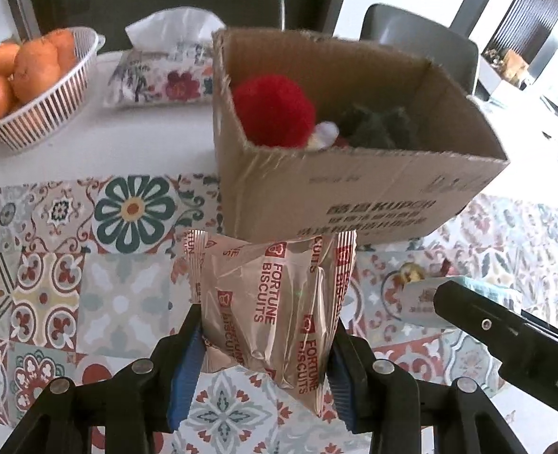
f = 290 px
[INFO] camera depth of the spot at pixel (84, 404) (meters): 0.058
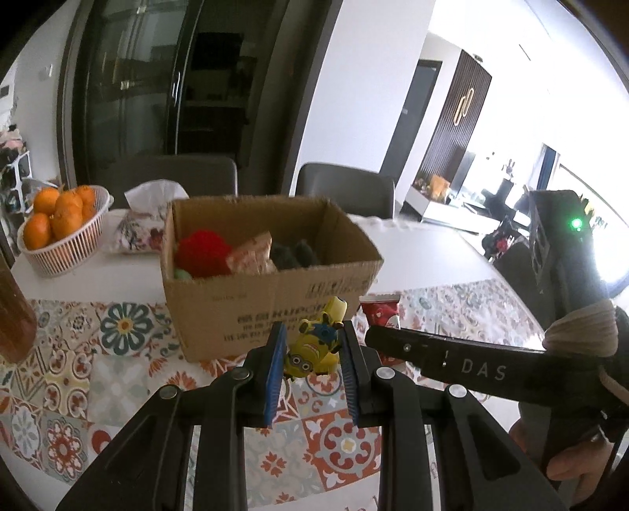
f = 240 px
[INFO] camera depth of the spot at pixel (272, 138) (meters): 1.422
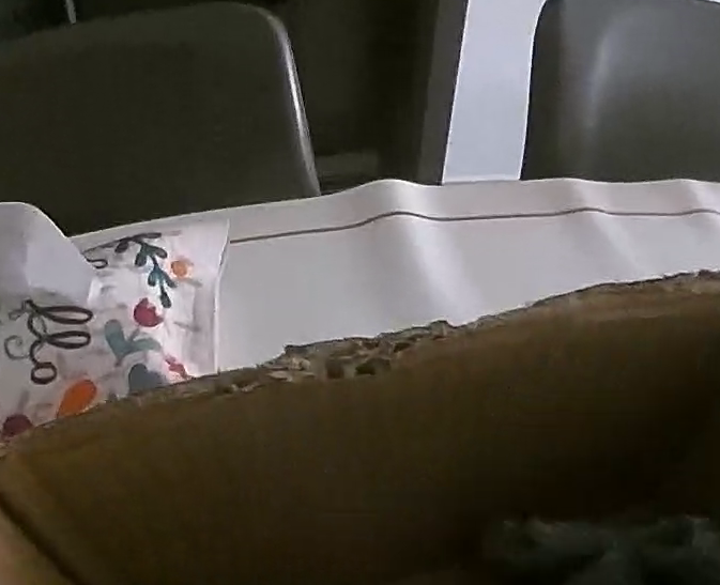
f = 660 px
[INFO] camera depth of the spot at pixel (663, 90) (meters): 0.477
